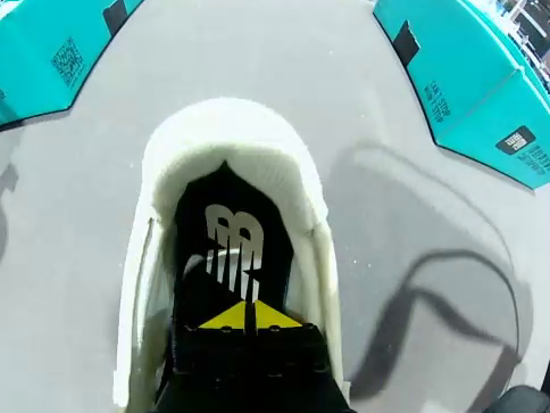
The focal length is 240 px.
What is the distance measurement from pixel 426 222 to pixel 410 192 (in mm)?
31

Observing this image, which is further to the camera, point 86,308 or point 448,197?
point 448,197

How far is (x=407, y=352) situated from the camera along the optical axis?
0.15 meters

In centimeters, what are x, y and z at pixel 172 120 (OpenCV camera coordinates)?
(-8.2, -7.1, 17.5)

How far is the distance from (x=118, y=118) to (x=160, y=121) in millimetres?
45

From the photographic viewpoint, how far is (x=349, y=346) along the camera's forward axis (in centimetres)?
15.2

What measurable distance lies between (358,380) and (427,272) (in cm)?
10.9

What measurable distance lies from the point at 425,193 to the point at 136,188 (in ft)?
0.83

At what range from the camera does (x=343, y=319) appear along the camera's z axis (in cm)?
15.8

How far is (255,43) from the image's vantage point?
22.5 cm

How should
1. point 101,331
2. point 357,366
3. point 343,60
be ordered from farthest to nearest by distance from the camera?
point 343,60
point 357,366
point 101,331

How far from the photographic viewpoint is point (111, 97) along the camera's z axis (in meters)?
0.18

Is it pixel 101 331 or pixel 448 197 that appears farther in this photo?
pixel 448 197

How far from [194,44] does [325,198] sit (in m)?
0.22

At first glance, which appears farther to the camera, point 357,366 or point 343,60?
point 343,60

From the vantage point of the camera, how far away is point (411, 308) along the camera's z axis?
0.17m

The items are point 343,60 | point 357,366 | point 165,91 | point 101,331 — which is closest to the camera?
point 101,331

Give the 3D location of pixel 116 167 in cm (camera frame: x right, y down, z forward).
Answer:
(-12.7, -3.3, 16.3)

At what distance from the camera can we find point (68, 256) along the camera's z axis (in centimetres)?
13.6

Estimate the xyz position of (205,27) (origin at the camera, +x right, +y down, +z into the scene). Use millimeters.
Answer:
(-78, -220, 227)

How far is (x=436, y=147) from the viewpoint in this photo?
0.22m

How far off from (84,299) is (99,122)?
0.16 metres

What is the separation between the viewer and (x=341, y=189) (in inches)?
7.33
